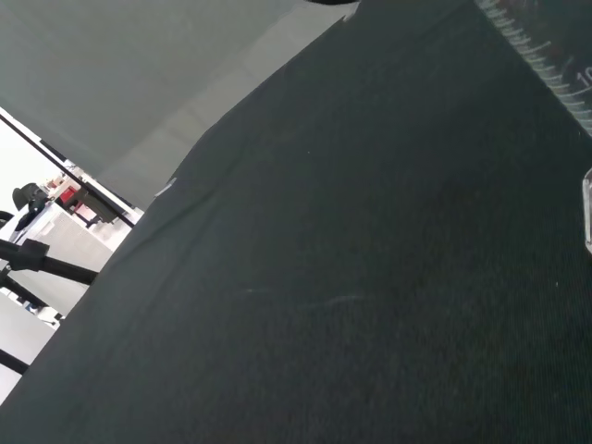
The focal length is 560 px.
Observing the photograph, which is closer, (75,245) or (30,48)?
(30,48)

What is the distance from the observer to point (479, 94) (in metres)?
0.28

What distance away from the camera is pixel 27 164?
18.359ft

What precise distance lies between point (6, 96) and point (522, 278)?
2.03m

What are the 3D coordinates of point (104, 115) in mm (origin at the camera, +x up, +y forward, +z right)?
(352, 1854, -631)

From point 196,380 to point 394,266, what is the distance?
0.13 metres

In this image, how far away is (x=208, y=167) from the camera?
688 mm

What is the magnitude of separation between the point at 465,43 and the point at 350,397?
0.25 meters

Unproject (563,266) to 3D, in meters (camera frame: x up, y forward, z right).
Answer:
(-0.013, 0.164, 0.076)

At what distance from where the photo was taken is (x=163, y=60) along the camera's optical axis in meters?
1.68

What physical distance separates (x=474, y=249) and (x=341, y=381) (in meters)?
0.07

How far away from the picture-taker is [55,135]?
6.395 feet

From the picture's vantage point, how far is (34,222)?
8.269 feet

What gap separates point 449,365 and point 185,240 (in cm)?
37.5

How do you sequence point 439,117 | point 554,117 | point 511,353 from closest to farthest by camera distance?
point 511,353, point 554,117, point 439,117

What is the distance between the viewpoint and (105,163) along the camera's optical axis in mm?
1999

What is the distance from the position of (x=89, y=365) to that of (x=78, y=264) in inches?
88.10

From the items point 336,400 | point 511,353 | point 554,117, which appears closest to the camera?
point 511,353

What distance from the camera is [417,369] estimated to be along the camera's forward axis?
17.8cm

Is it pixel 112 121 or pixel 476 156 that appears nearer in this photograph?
pixel 476 156

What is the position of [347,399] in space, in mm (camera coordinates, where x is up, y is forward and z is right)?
(-60, 193, 17)

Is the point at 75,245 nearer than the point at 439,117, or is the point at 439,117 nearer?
the point at 439,117

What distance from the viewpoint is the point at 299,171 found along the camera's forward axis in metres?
0.41
